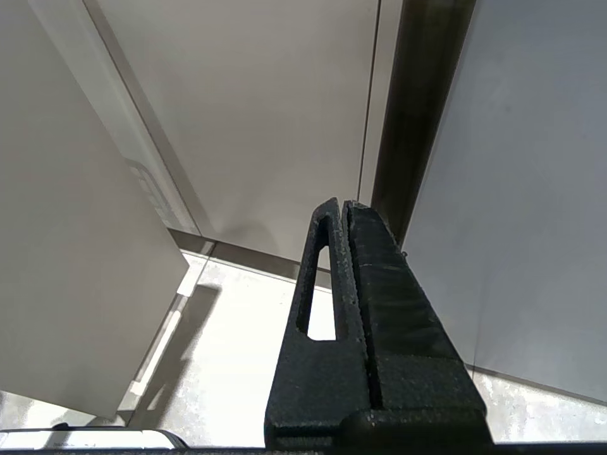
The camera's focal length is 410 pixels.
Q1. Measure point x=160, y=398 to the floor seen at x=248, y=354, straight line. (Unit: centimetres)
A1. 17.6 cm

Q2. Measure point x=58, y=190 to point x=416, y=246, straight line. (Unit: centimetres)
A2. 39.1 cm

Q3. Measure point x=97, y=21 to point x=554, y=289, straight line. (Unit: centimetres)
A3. 56.1 cm

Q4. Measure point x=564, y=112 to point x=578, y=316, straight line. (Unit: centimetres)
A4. 29.1 cm

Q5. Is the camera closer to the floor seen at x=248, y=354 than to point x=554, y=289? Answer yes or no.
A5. No

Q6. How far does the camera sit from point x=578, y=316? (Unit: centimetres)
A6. 44.7 cm

